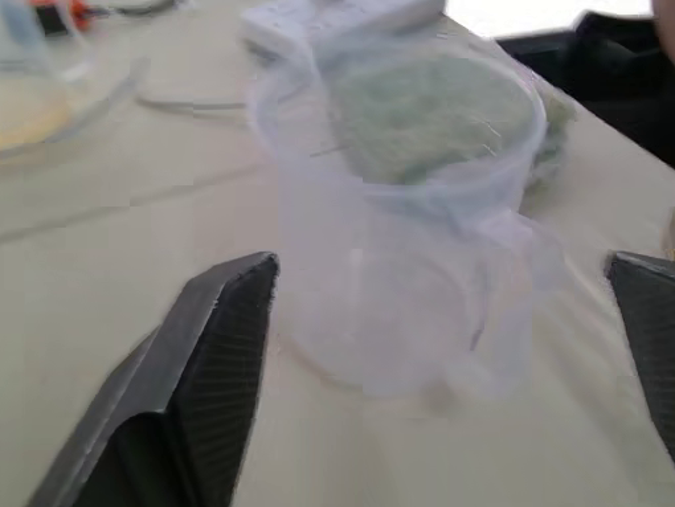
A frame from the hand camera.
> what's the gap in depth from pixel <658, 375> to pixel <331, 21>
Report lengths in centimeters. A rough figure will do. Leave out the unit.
34
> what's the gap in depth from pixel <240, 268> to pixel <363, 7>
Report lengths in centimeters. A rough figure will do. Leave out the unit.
36
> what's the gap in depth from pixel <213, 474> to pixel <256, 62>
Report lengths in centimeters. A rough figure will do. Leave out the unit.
34
